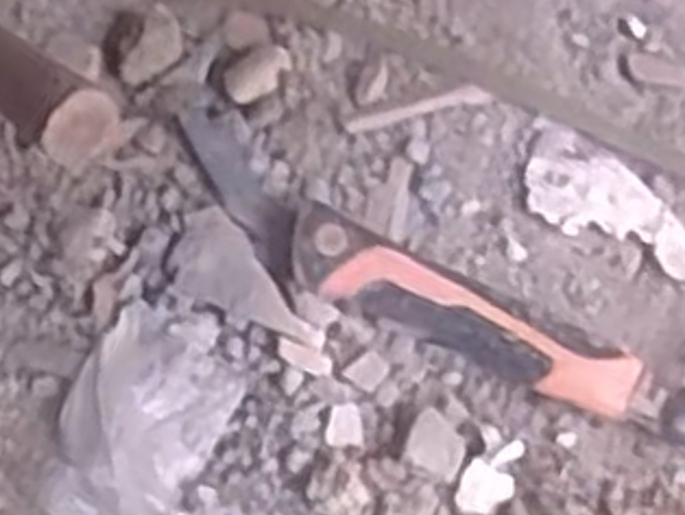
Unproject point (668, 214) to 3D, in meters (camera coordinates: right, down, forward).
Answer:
(0.136, -0.018, 0.605)

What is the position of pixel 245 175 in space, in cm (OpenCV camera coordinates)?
(-4.1, -3.5, 61.1)

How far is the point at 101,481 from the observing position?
1.813 ft

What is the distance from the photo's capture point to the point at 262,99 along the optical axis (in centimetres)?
62.3

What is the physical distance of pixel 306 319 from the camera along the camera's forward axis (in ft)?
1.913

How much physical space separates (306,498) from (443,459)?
5.7 cm

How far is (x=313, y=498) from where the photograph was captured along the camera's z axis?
563 mm

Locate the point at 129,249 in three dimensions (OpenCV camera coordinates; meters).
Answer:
(-0.090, -0.003, 0.604)

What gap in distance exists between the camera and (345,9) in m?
0.642

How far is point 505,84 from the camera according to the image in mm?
630

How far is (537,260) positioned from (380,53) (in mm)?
116

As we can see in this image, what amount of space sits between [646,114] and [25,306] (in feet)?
0.915

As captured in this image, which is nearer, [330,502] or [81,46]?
[330,502]

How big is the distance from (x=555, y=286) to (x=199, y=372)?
15.2cm

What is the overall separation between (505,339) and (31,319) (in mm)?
202

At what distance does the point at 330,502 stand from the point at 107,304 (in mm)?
125

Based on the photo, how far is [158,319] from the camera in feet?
1.921

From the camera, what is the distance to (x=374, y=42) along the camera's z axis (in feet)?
2.086

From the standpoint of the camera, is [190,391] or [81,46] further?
[81,46]

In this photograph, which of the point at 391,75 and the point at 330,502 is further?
the point at 391,75

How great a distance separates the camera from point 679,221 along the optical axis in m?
0.605
